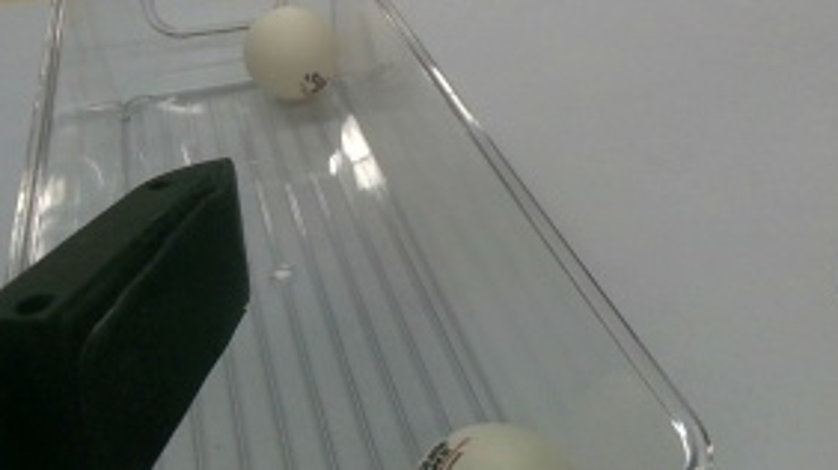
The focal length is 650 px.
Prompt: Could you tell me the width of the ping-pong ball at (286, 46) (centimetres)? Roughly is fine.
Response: ~4cm.

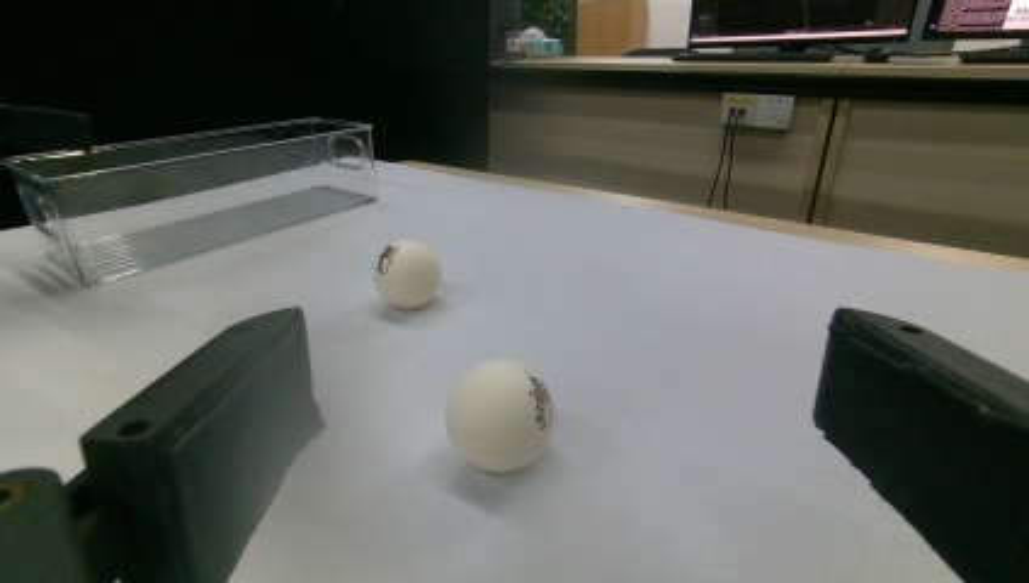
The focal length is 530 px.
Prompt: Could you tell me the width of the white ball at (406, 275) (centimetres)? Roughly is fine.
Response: ~4cm.

